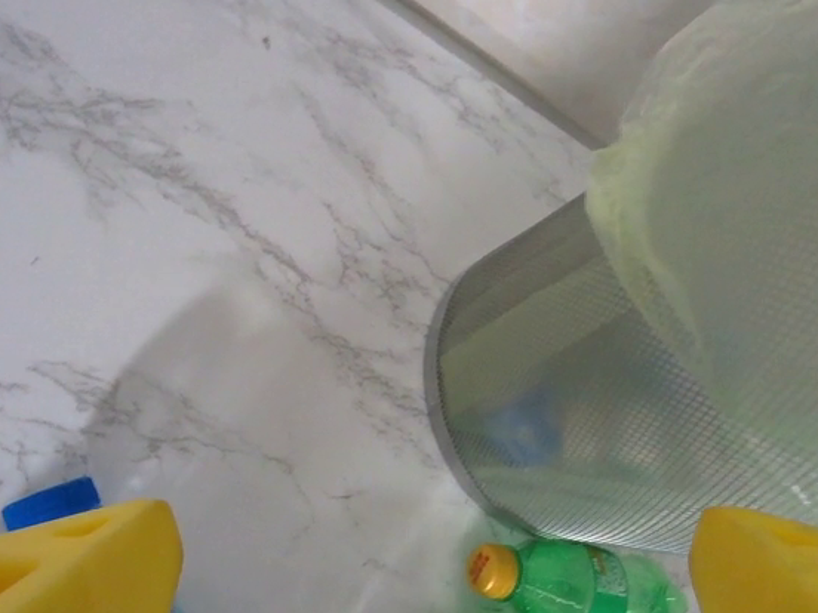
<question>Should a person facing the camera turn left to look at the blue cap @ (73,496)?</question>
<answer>no</answer>
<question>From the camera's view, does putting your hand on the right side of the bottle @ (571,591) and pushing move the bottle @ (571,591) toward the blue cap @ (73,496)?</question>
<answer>yes</answer>
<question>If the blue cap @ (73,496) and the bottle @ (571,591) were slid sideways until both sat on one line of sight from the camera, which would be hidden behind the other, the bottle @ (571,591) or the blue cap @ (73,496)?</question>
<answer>the bottle</answer>
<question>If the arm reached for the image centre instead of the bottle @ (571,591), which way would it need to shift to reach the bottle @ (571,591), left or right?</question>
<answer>right</answer>
